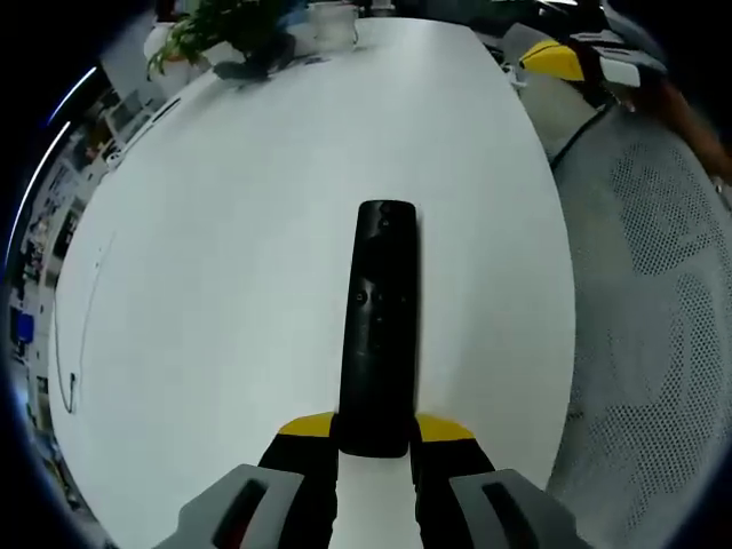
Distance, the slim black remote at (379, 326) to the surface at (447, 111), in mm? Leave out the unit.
253
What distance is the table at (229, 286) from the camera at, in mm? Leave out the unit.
156
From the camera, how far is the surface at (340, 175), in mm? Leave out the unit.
181
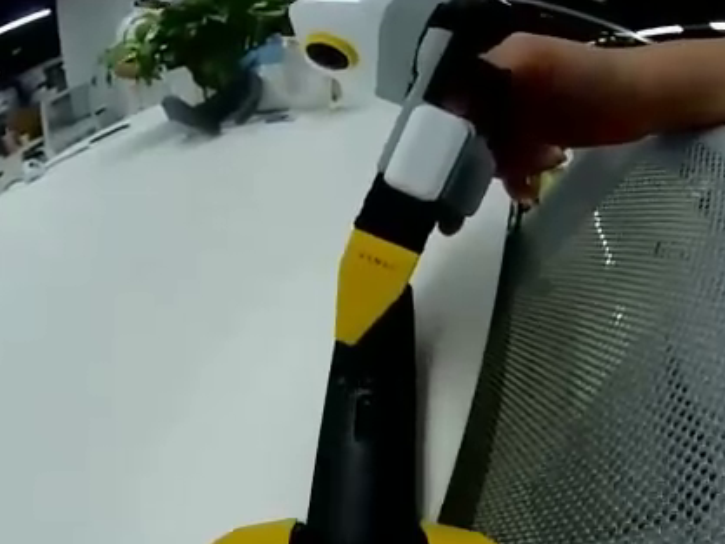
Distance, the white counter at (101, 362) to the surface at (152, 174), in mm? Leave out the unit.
325
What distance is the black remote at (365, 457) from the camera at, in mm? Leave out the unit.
106
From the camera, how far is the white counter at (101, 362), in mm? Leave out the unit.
174
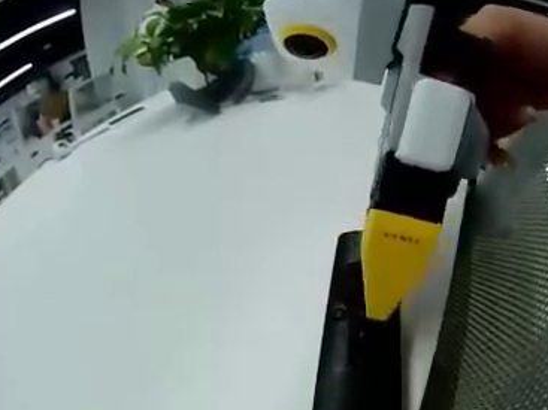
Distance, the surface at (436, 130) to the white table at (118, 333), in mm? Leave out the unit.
215
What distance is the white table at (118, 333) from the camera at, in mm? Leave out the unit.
187
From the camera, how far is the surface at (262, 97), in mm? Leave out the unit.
622
